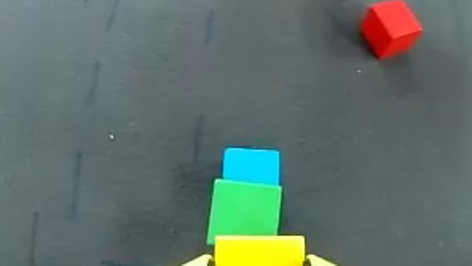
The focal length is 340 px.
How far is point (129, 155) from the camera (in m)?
0.212
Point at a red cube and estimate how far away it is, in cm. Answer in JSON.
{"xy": [393, 29], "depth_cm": 21.2}
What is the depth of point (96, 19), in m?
0.247
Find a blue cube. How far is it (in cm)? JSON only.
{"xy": [259, 166], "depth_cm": 18.1}
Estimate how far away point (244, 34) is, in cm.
24.2
